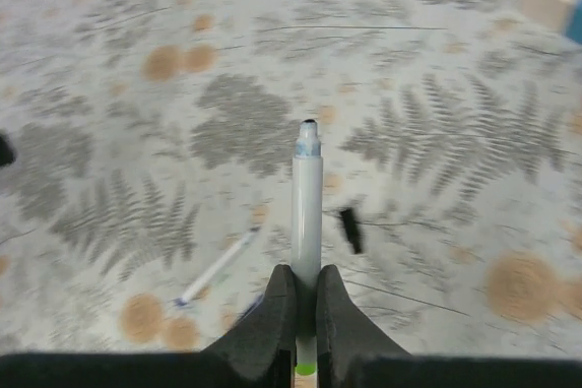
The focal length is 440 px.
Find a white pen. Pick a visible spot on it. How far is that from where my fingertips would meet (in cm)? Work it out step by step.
Where the fingertips would meet: at (307, 275), depth ≈ 14.9 cm
White pen: at (223, 261), depth ≈ 34.9 cm
Forward = object depth - fingertip depth = 34.9 - 14.9 = 20.0 cm
Right of the fingertips ≈ -6.7 cm
Down from the fingertips ≈ 1.4 cm
Distance = sqrt(forward^2 + right^2 + down^2) = sqrt(20.0^2 + (-6.7)^2 + 1.4^2) = 21.1 cm
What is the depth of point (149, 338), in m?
0.36
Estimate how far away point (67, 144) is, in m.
0.43
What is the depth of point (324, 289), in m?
0.12
